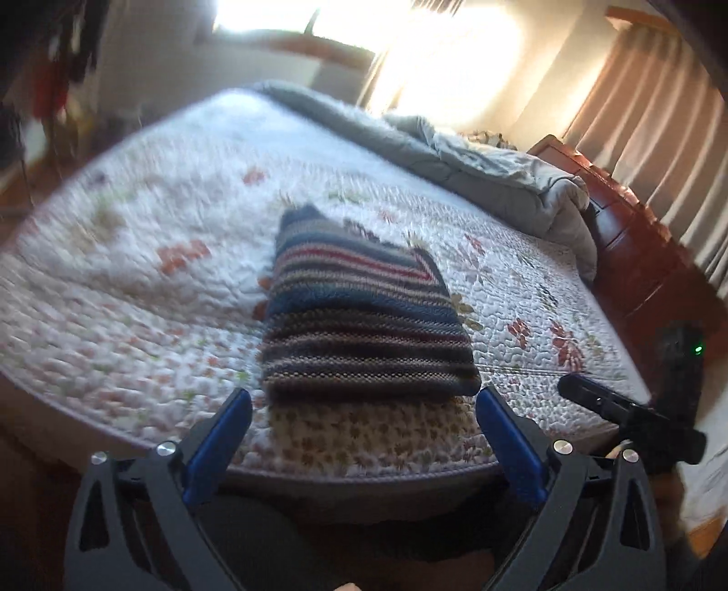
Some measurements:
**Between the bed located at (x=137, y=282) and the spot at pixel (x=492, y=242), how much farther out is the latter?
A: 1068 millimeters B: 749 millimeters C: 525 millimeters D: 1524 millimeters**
C: 525 millimeters

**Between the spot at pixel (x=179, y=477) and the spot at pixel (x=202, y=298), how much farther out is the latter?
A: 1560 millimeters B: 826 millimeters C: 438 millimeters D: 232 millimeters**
D: 232 millimeters

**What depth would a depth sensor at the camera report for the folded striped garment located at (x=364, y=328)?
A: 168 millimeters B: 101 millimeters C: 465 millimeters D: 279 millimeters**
D: 279 millimeters

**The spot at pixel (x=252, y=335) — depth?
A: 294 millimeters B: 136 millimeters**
A: 294 millimeters

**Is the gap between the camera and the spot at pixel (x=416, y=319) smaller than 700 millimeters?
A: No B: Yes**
B: Yes

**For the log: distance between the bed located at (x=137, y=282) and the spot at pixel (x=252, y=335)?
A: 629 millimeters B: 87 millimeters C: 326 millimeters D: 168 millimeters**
D: 168 millimeters

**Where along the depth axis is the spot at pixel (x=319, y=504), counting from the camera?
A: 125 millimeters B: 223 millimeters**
B: 223 millimeters

